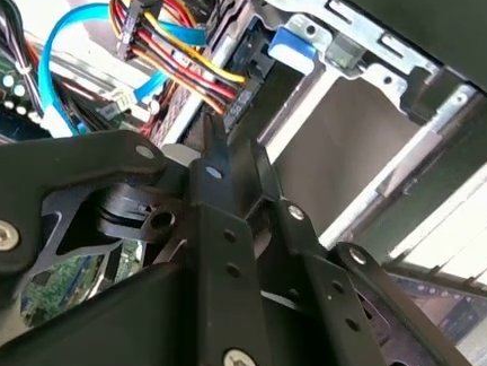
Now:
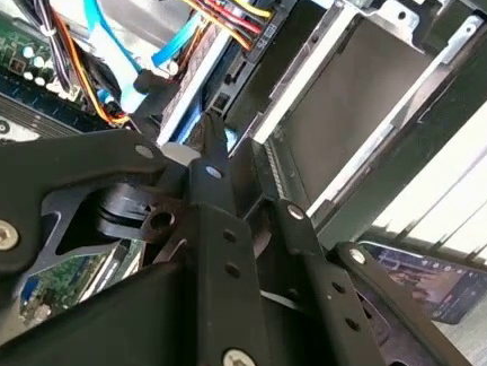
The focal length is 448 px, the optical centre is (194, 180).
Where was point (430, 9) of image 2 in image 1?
[417, 77]
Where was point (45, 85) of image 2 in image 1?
[27, 114]
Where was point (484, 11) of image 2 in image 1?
[475, 83]
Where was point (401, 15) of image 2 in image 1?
[388, 80]
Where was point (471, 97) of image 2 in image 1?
[461, 169]
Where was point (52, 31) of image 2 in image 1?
[27, 68]
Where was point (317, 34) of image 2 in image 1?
[297, 95]
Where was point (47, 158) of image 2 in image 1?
on the gripper
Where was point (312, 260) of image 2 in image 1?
on the gripper
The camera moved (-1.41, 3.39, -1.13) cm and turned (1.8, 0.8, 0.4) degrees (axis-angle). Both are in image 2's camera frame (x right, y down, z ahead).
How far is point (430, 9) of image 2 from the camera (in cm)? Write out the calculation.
Match in image 1: (417, 77)
Lens distortion: small
Corrected for the turn = (417, 77) rotated by (-1.8, -0.8, -0.4) degrees = (407, 91)
Parallax in y = 91 - 9 = 82 px
Pixels from centre = 91 - 180 = -89 px
Depth = (focal length * move down - pixels from centre * move ahead) / parallax = (448 * 3.39 - (-89) * (-1.13)) / 82 = (1518.72 - 100.57) / 82 = 1418.15 / 82 = 17.3 cm
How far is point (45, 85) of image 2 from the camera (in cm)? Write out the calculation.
Match in image 1: (27, 114)
Lens distortion: small
Corrected for the turn = (27, 114) rotated by (-1.8, -0.8, -0.4) degrees = (20, 129)
Parallax in y = 129 - 85 = 44 px
Pixels from centre = 129 - 180 = -51 px
Depth = (focal length * move down - pixels from centre * move ahead) / parallax = (448 * 3.39 - (-51) * (-1.13)) / 44 = (1518.72 - 57.63) / 44 = 1461.09 / 44 = 33.2 cm
